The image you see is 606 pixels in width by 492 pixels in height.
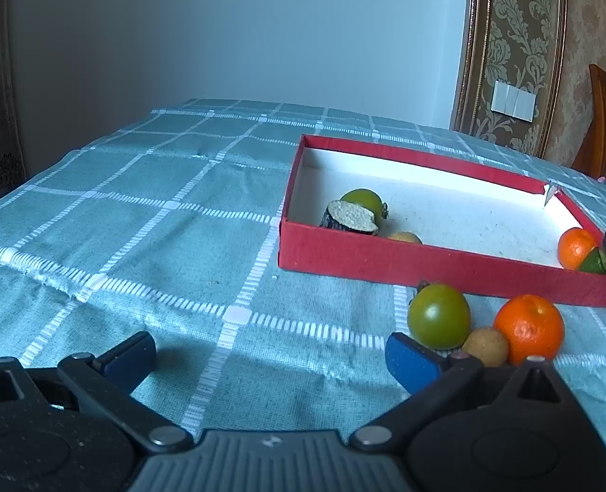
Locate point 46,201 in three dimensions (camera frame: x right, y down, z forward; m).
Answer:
(-0.237, -0.043, 0.261)

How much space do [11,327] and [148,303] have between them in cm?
8.4

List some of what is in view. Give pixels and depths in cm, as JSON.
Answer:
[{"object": "green fruit", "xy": [438, 313], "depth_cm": 16.0}, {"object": "checked cloth", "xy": [115, 243], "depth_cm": 21.6}]

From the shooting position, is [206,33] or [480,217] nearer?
[480,217]

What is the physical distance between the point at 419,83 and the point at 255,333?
89.3cm

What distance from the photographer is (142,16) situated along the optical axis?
0.658 m

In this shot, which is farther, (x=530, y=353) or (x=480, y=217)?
(x=480, y=217)

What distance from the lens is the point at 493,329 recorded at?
0.156 meters

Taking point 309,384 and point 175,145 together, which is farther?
point 175,145

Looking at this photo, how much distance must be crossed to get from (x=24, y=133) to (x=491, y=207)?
43.23 inches

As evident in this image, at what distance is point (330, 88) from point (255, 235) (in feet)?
2.336

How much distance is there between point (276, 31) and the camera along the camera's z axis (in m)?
0.737

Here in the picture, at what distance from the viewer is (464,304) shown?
16.3cm

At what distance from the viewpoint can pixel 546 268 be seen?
7.44 inches

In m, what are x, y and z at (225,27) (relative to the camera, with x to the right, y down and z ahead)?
(-0.175, -0.529, 0.714)

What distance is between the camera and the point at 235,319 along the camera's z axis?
17.4 cm

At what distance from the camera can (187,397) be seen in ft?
0.435

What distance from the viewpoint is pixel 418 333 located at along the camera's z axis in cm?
16.5
